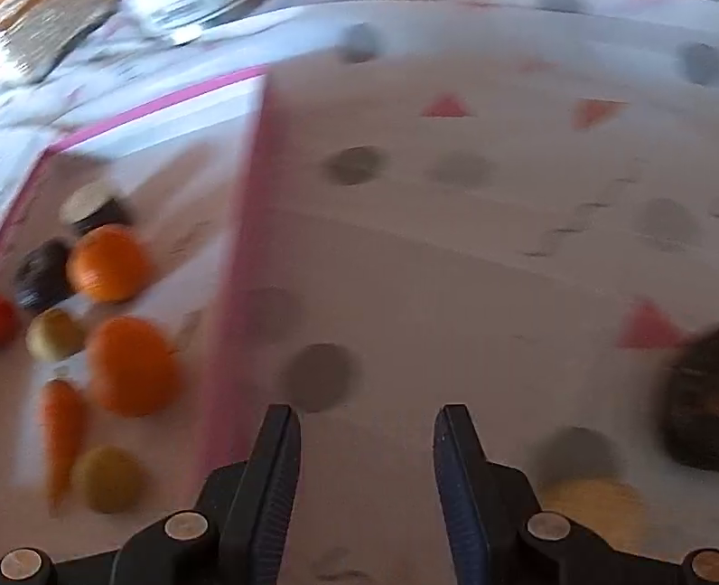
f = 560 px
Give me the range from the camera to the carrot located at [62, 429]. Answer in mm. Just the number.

211

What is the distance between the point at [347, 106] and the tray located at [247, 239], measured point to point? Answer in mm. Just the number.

118

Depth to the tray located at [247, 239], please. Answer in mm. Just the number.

247

